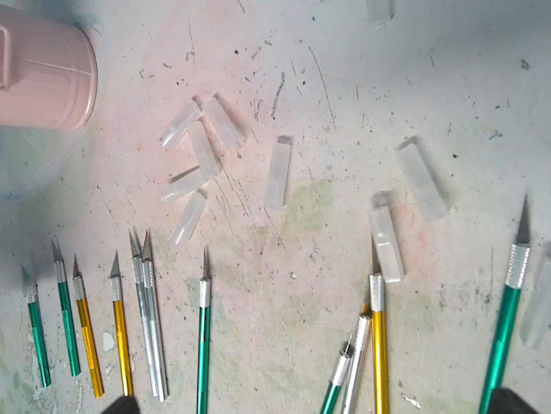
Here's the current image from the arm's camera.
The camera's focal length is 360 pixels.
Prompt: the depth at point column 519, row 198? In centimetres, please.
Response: 16.8 centimetres

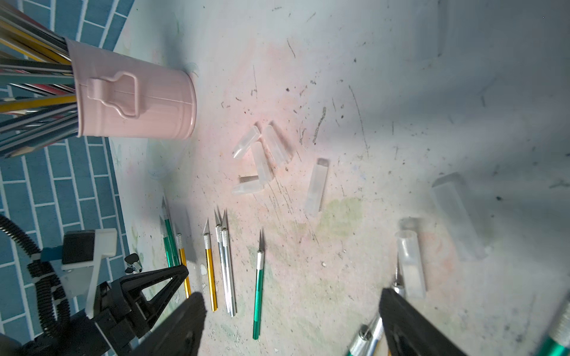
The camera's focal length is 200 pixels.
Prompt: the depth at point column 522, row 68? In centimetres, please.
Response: 9.6 centimetres

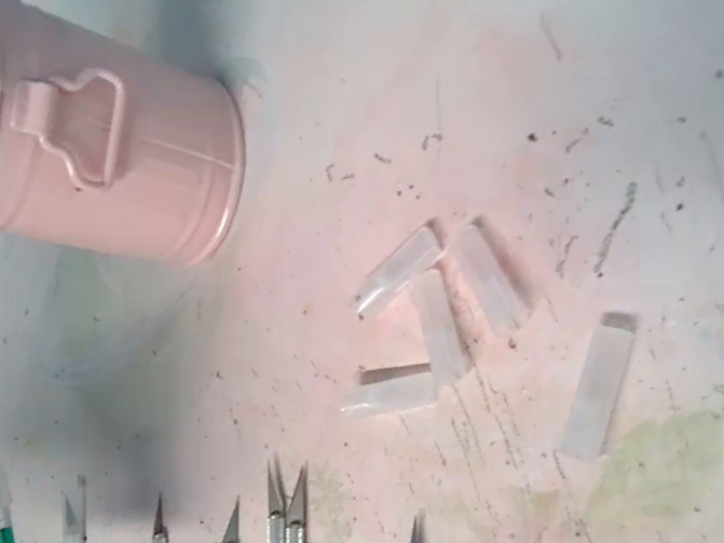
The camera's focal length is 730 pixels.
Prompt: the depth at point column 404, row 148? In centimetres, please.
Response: 30.8 centimetres

